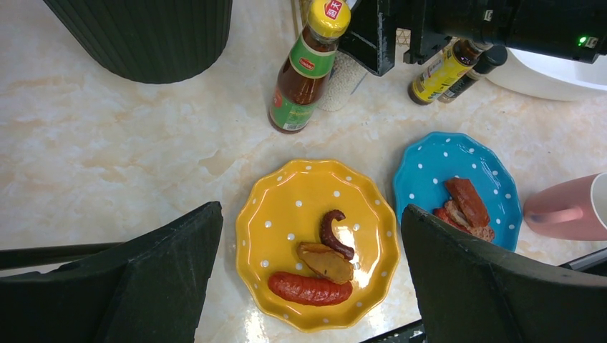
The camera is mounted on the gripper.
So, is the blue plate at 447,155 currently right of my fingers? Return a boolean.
true
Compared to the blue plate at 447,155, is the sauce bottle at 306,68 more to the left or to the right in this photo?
left
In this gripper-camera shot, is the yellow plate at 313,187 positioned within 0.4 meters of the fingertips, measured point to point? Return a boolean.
true
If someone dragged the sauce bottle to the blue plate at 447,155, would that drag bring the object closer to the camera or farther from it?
farther
